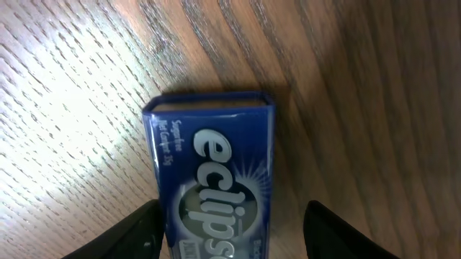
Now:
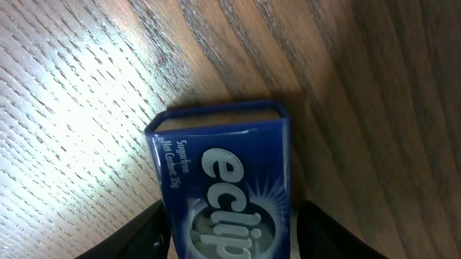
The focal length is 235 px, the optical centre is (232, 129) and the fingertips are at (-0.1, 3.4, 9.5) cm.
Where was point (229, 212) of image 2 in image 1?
[216, 190]
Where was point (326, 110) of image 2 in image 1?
[308, 104]
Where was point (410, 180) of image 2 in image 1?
[379, 172]
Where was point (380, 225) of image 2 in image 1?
[351, 211]
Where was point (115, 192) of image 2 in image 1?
[106, 172]
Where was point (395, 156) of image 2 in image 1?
[366, 149]
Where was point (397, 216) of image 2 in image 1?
[366, 204]
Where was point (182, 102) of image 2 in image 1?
[176, 88]
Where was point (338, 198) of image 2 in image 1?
[315, 186]
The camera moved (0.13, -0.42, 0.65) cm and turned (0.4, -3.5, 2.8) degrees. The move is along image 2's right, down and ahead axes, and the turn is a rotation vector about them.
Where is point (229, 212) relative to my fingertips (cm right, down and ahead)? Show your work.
In image 1: (216, 190)
Lens distortion: small
Corrected for the turn = (216, 190) rotated by (-0.4, 3.5, -2.8) degrees = (233, 192)
Disparity in y = 192 - 212 = -20 px
Pixels from centre = 192 - 129 = 63 px
Depth = (focal length · move down - pixels from centre · move ahead) / disparity = (235 · (-0.42) - 63 · 0.65) / (-20) = (-98.7 - 40.95) / (-20) = -139.65 / (-20) = 7.0 cm
Right of the camera = (x - centre x) · depth / focal length = (229 - 232) · 7.0 / 235 = -0.1 cm
Down from the camera = (y - centre y) · depth / focal length = (212 - 129) · 7.0 / 235 = 2.5 cm
From the fingertips = (right, down, depth) - fingertips = (-0.1, 2.5, 7.0) - (-0.1, 3.4, 9.5) = (0.0, -0.9, -2.5) cm
Would the fingertips close on that exact spot? no
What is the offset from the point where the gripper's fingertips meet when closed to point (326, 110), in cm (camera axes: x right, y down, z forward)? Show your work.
In image 1: (308, 104)
Lens distortion: small
Corrected for the turn = (308, 104) rotated by (-0.4, 3.5, -2.8) degrees = (323, 101)
Disparity in y = 101 - 110 = -9 px, too small to triangulate
Depth ≈ 8.2 cm
Right of the camera = (x - centre x) · depth / focal length = (326 - 232) · 8.2 / 235 = 3.3 cm
Down from the camera = (y - centre y) · depth / focal length = (110 - 129) · 8.2 / 235 = -0.7 cm
From the fingertips = (right, down, depth) - fingertips = (3.3, -0.7, 8.2) - (-0.1, 3.4, 9.5) = (3.4, -4.1, -1.3) cm
Would the fingertips close on that exact spot? no
